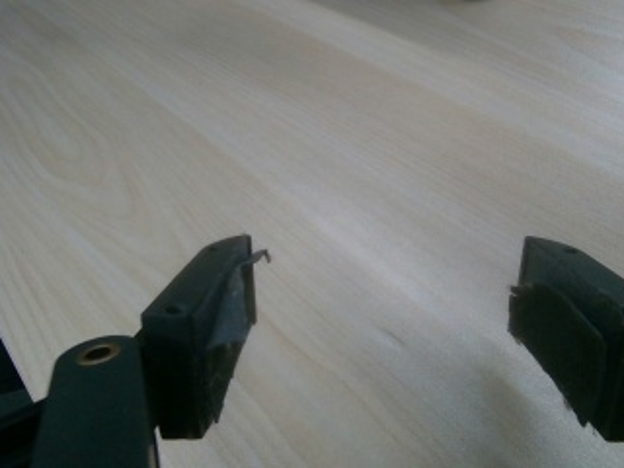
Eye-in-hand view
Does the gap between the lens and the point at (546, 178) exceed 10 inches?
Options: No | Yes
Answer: No
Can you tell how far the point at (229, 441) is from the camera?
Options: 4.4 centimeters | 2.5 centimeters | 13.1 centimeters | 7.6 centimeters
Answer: 13.1 centimeters
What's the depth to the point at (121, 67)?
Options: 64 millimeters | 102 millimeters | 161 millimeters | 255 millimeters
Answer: 255 millimeters
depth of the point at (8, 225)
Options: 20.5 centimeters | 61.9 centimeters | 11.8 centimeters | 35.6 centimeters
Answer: 20.5 centimeters
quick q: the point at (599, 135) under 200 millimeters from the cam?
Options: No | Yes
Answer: Yes
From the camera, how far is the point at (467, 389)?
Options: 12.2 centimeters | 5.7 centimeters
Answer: 12.2 centimeters
